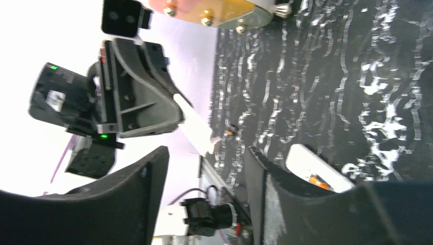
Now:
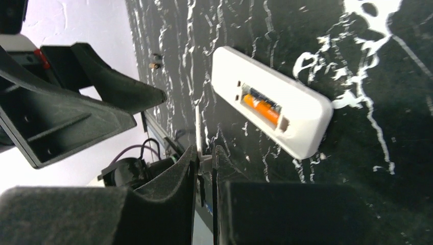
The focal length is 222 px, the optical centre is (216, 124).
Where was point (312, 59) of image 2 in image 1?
[354, 168]
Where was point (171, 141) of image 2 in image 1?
[228, 191]
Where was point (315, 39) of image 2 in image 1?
[357, 159]
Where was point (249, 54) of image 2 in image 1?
[315, 153]
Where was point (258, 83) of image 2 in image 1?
[321, 172]
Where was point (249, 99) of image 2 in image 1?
[314, 179]
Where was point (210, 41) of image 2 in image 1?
[287, 135]
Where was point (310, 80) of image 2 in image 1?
[352, 178]
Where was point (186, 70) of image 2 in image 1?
[261, 145]
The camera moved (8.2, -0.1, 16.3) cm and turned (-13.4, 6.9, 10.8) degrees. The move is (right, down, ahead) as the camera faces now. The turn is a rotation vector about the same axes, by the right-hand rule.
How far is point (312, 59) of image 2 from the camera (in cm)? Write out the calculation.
In image 1: (354, 168)
Lens distortion: small
Corrected for the turn = (354, 168) rotated by (13.4, -6.9, -10.8) degrees = (319, 92)
Parallax in y = 92 − 59 = 33 px
Pixels from centre = 92 − 124 = -32 px
Depth = (focal length × move down − pixels from centre × move ahead) / parallax = (222 × (-0.1) − (-32) × 16.3) / 33 = (-22.2 − (-521.6)) / 33 = 499.4 / 33 = 15.1 cm
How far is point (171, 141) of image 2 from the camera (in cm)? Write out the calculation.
In image 1: (228, 191)
Lens distortion: small
Corrected for the turn = (228, 191) rotated by (13.4, -6.9, -10.8) degrees = (208, 137)
Parallax in x = 208 − 171 = 37 px
Pixels from centre = 208 − 216 = -8 px
Depth = (focal length × move right − pixels from centre × move ahead) / parallax = (222 × 8.2 − (-8) × 16.3) / 37 = (1820.4 − (-130.4)) / 37 = 1950.8 / 37 = 52.7 cm
